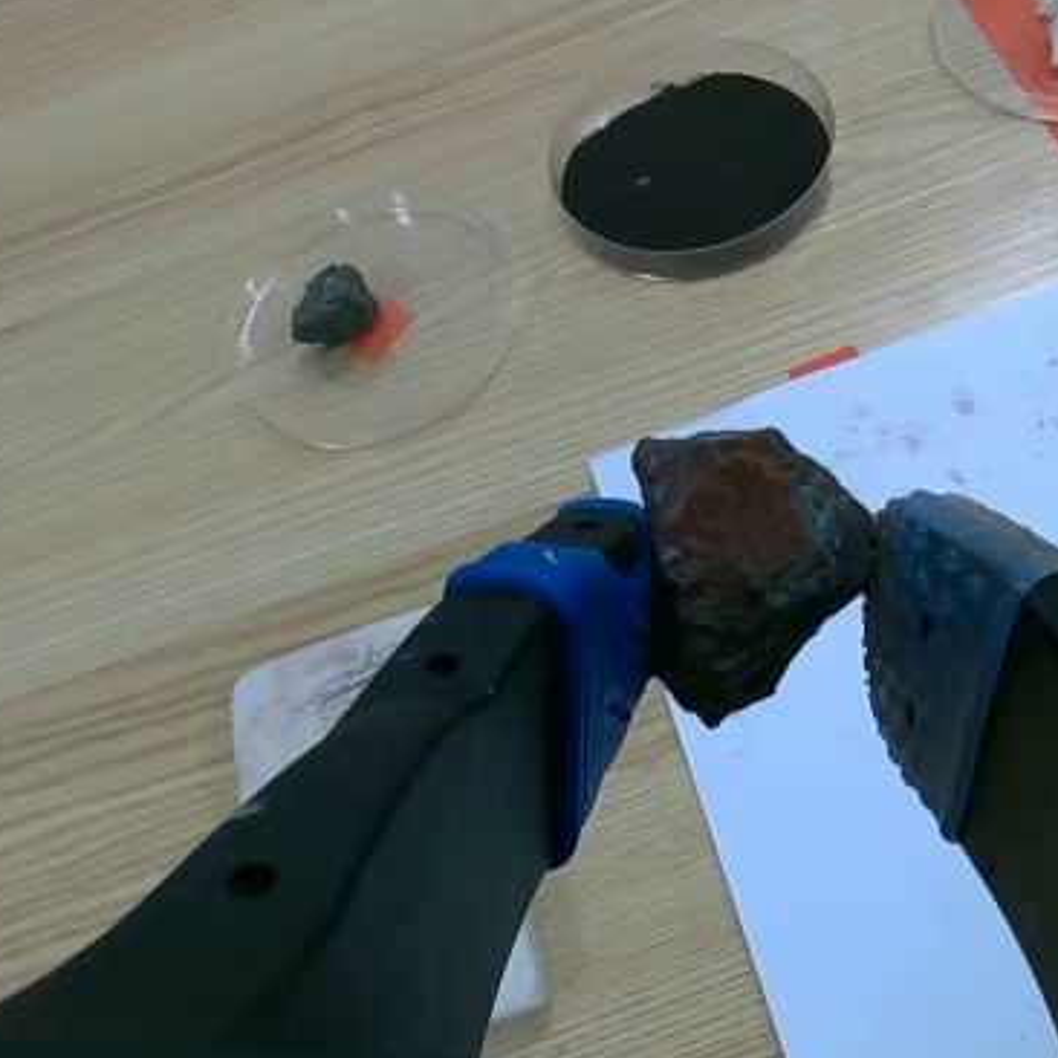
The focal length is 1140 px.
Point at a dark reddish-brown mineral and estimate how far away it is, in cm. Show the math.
Position in the image: (761, 539)
Endpoints: (747, 432), (773, 688)
Size in pixels = √((773 − 747)² + (688 − 432)²) = 257 px
Physical size ≈ 3.0 cm
Depth = focal length × physical size / size in pixels = 1140 × 3.0 / 257 = 13.3 cm
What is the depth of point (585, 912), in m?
0.262
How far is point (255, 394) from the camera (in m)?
0.348
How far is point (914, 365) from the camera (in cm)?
30.9
